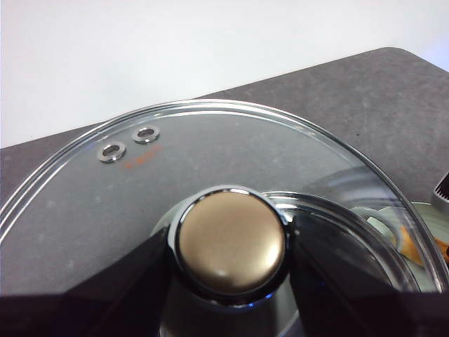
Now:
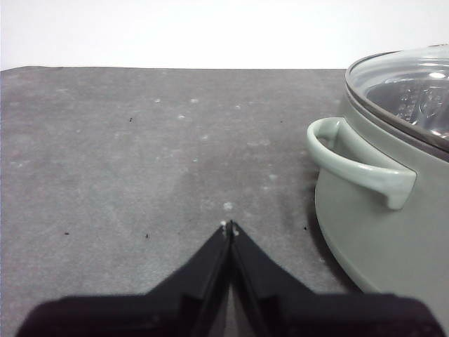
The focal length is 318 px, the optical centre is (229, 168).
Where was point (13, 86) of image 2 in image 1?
out of view
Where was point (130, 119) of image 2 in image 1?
out of view
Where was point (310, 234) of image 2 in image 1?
out of view
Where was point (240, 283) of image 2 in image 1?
on the gripper
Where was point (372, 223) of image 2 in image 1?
out of view
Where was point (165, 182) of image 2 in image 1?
out of view
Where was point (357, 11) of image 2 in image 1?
[192, 56]
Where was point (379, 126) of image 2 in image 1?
out of view
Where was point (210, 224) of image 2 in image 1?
out of view
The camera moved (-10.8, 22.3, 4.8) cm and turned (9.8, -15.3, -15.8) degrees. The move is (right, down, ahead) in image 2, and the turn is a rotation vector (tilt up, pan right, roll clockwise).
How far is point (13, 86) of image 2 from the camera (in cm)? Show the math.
In image 1: out of view, so can't triangulate
Depth ≈ 61.9 cm
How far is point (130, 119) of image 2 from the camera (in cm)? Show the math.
In image 1: out of view, so can't triangulate
Depth ≈ 49.9 cm
